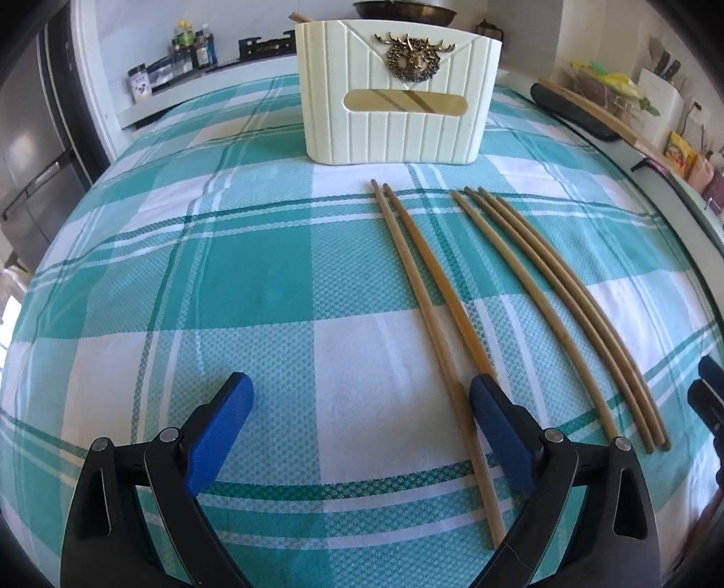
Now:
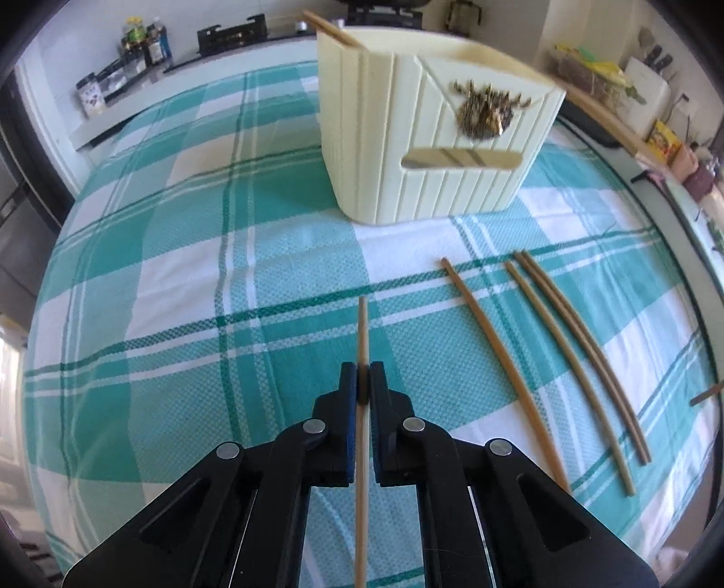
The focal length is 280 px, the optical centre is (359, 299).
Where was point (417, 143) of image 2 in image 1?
[354, 85]
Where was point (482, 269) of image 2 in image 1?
[424, 195]
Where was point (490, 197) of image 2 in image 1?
[444, 145]
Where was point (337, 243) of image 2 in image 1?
[296, 174]
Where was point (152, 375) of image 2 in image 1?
[126, 256]
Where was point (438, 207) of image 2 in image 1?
[389, 150]
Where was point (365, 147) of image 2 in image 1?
[314, 92]
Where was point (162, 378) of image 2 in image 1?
[131, 258]
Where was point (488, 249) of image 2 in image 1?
[437, 184]
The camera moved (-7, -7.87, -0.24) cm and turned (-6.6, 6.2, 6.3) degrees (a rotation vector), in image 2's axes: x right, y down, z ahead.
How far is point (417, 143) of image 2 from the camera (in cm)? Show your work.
Same point in image 1: (354, 85)
Lens distortion: too large to triangulate
Depth ≈ 13.9 cm
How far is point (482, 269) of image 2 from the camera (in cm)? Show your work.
Same point in image 1: (424, 195)
Lens distortion: too large to triangulate
Depth ≈ 18.5 cm
